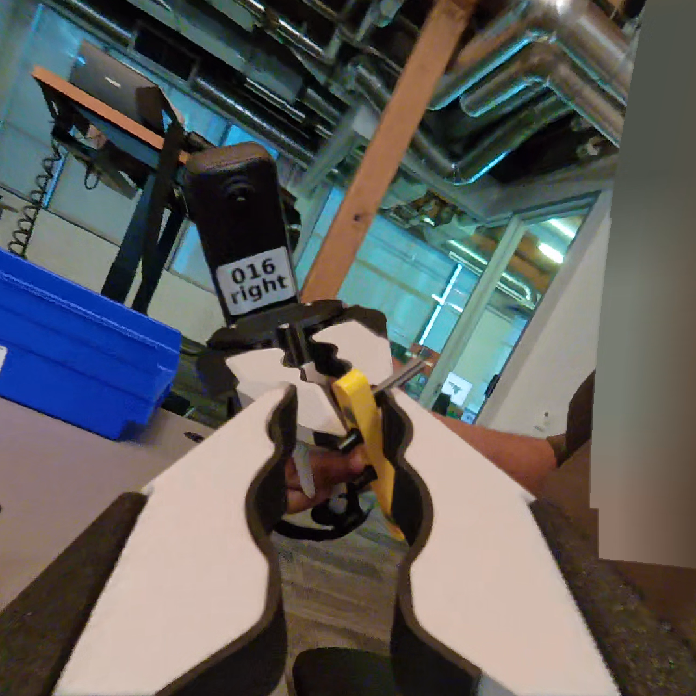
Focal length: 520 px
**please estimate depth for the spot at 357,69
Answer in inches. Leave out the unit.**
155.9

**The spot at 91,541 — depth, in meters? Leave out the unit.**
0.080

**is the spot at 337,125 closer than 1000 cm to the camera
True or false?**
True.

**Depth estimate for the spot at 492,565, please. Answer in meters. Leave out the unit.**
0.076

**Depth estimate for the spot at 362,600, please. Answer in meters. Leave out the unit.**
2.075

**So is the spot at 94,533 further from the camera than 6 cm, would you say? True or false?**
True.

